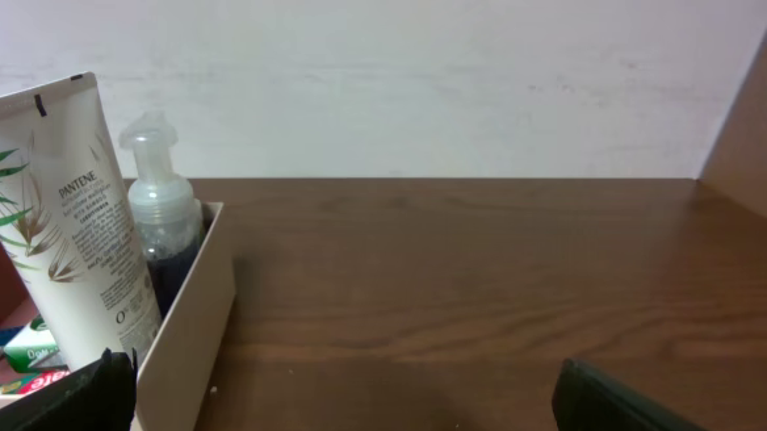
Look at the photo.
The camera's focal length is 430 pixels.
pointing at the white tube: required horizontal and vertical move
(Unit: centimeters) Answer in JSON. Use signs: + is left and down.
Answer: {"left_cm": 12.0, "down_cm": -3.8}
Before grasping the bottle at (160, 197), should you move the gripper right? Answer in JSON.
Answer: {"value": false}
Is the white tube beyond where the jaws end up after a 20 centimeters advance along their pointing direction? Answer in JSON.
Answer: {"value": false}
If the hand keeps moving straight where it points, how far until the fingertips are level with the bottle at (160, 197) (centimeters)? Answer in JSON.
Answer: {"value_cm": 18.8}
